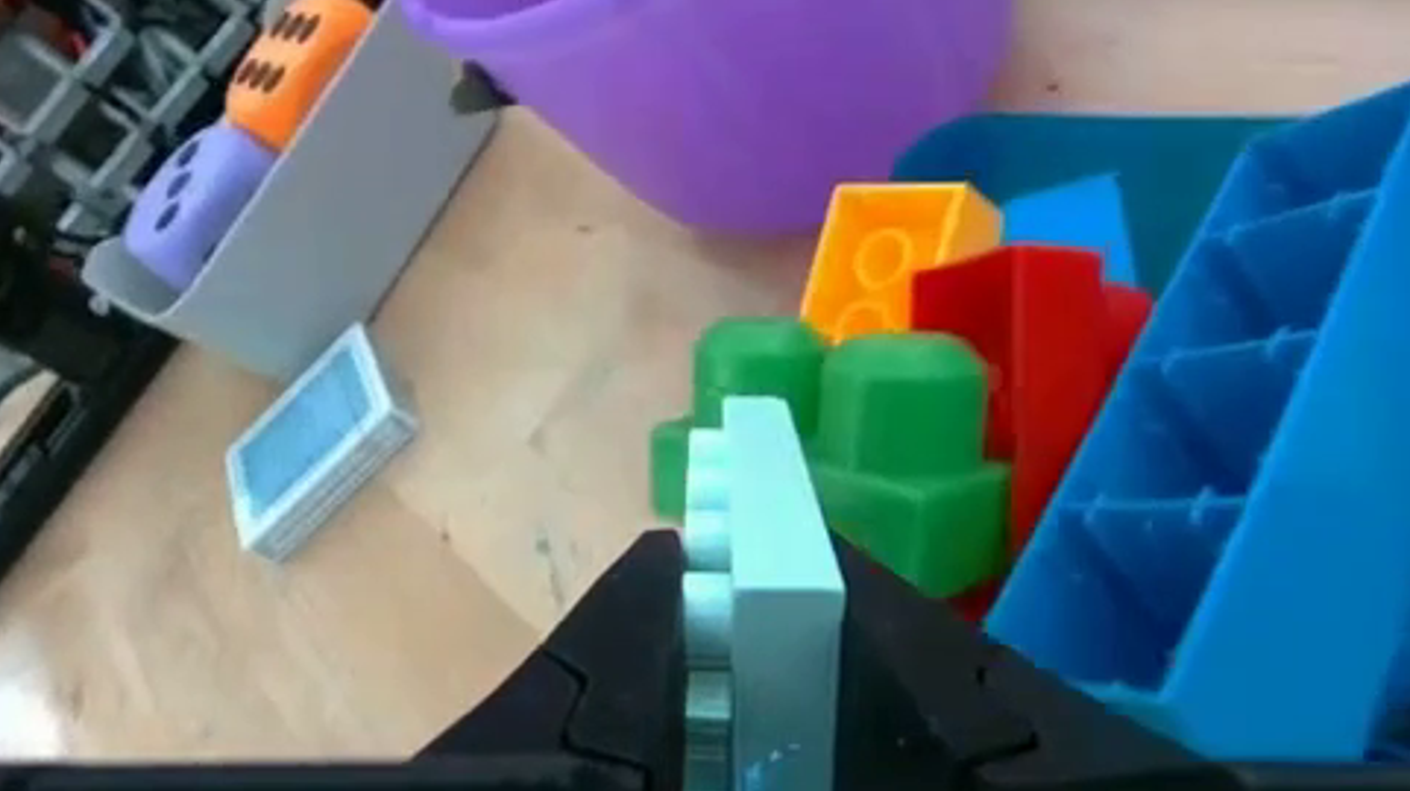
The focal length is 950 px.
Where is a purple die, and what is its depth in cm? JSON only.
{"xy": [203, 183], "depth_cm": 43.7}
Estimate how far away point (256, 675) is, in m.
0.38
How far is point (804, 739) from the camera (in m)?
0.08
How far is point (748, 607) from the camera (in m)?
0.08
